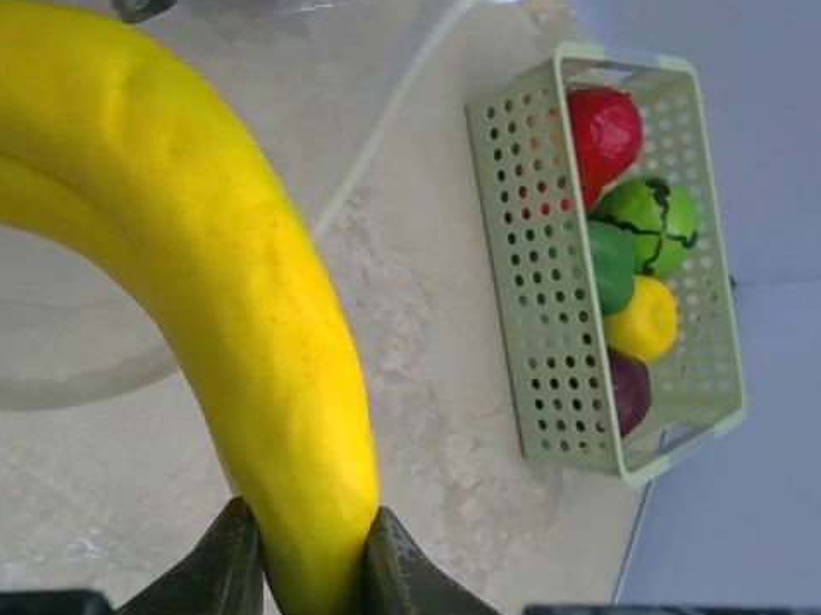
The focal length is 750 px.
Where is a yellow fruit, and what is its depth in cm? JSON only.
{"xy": [641, 328], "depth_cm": 56.9}
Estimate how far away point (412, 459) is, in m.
0.48
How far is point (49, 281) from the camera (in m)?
0.34
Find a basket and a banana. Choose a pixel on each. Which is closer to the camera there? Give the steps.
Basket: at (515, 118), depth ≈ 50.2 cm
Banana: at (98, 155), depth ≈ 13.5 cm
Depths: 13.5 < 50.2
Closer: banana
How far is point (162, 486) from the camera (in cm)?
36.8
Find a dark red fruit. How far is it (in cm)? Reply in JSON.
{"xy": [606, 121], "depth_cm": 53.5}
